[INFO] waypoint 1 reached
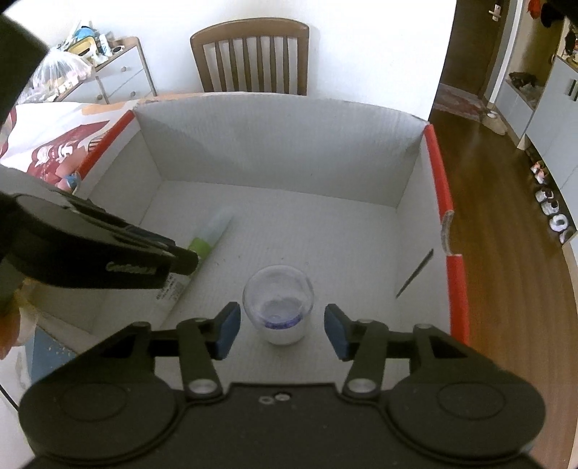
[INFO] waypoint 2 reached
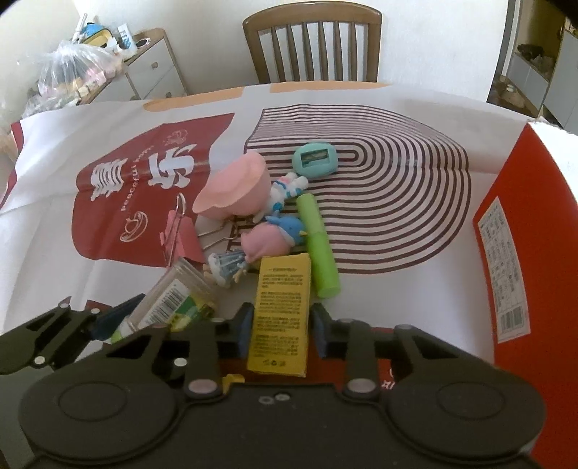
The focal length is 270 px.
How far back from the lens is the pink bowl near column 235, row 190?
19.8 cm

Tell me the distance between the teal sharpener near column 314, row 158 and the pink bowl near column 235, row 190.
7.3 cm

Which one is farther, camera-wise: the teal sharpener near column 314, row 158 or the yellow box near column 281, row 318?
the teal sharpener

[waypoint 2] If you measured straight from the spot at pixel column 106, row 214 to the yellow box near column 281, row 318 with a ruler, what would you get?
24.1 cm

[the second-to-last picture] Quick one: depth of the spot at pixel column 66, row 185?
28.3 cm

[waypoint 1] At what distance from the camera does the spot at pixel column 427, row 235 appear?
15.5 cm

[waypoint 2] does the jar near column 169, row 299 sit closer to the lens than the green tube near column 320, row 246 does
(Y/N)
Y

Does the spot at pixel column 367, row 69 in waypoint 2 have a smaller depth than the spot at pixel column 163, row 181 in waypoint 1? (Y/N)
N

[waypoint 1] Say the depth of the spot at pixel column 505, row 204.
120.9 cm

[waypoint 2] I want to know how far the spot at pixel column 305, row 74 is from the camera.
84.3 cm

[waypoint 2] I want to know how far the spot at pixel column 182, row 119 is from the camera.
32.1 cm

